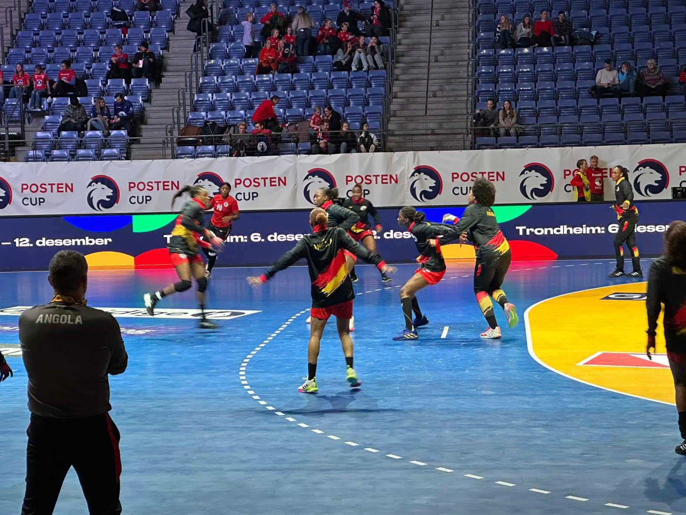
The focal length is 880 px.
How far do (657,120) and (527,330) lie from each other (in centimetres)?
1354

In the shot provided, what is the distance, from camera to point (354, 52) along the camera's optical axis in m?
27.8

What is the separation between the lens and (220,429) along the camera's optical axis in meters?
7.98

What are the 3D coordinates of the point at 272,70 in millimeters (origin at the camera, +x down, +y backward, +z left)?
(-5999, -28234, 2275)

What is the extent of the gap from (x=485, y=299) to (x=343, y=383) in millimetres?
3237

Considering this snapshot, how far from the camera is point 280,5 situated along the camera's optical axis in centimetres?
3088

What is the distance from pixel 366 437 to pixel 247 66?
74.3ft

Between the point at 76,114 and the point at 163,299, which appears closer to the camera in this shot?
the point at 163,299

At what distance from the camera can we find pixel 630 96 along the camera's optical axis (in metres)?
25.4

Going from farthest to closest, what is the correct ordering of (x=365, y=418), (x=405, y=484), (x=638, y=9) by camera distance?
(x=638, y=9) → (x=365, y=418) → (x=405, y=484)

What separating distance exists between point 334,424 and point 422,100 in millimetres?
20303

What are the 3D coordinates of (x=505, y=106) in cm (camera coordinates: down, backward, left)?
(-423, -2468, -457)

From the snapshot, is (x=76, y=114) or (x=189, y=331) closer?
(x=189, y=331)

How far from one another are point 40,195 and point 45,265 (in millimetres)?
2251

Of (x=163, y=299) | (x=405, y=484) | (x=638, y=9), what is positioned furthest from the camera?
(x=638, y=9)

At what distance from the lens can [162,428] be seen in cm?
805

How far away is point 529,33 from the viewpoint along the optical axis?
27497mm

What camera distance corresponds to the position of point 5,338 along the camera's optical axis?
537 inches

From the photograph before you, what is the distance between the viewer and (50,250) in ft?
78.4

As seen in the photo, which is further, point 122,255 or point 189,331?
point 122,255

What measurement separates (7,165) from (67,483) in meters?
19.9

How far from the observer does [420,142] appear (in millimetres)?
25724

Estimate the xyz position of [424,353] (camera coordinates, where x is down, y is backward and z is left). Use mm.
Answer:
(1264, -11610, -1074)
